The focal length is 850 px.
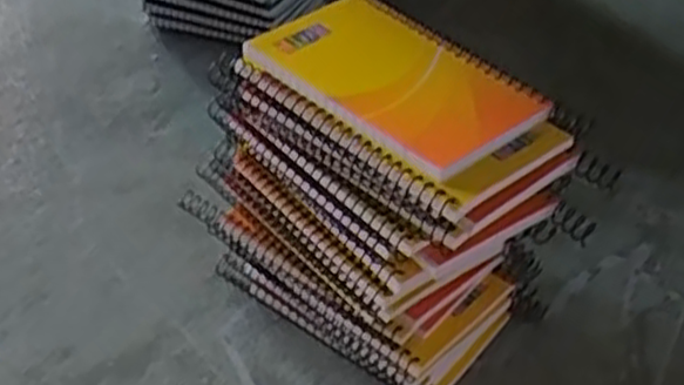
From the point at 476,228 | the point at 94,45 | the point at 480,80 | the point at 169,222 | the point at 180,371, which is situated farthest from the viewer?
the point at 94,45

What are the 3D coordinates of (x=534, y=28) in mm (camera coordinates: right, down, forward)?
(173, -147, 763)

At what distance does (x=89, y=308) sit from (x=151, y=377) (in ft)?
0.22

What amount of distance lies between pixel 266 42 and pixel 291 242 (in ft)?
0.34

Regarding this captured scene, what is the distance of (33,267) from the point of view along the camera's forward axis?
52.1 cm

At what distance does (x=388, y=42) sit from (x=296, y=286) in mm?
138

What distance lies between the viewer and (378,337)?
426 millimetres

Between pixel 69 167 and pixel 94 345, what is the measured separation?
168 mm

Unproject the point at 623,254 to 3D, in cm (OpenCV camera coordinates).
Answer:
(17.8, 3.9, 53.3)

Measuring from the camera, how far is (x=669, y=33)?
865 mm

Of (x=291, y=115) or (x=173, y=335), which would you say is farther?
(x=173, y=335)

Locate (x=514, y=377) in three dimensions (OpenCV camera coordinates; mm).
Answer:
(94, 101, 462)

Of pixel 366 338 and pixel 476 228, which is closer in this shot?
pixel 476 228

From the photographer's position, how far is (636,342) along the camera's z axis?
19.03 inches

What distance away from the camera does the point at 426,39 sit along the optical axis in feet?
1.39

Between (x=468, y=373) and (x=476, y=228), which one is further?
(x=468, y=373)

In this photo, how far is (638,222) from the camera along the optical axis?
54.9 centimetres

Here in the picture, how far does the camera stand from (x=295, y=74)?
39.8cm

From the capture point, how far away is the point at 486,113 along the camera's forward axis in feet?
1.25

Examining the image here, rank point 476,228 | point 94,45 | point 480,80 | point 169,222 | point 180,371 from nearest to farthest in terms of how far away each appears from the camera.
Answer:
1. point 476,228
2. point 480,80
3. point 180,371
4. point 169,222
5. point 94,45

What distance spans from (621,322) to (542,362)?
0.06 m

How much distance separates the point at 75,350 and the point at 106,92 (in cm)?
25.5

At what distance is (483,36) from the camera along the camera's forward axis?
821 mm
